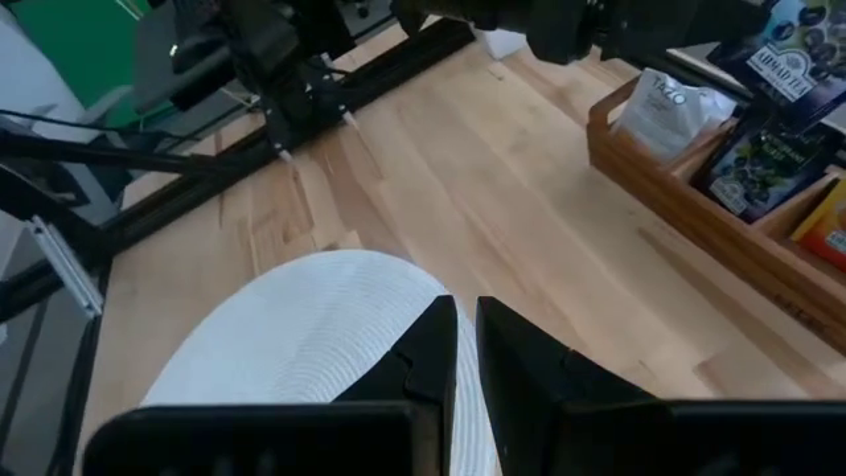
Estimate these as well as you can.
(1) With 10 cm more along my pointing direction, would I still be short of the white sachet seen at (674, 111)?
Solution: yes
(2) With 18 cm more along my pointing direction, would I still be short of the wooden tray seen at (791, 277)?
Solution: no
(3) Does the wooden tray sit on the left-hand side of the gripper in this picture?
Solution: no
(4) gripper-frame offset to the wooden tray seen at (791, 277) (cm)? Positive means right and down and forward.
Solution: 21.1, 5.9, 14.2
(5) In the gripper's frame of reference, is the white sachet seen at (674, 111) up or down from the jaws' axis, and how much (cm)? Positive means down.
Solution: -3.1
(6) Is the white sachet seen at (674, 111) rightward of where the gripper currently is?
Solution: yes
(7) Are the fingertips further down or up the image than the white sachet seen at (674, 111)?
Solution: down
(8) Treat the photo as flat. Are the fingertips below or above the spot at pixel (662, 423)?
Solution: above
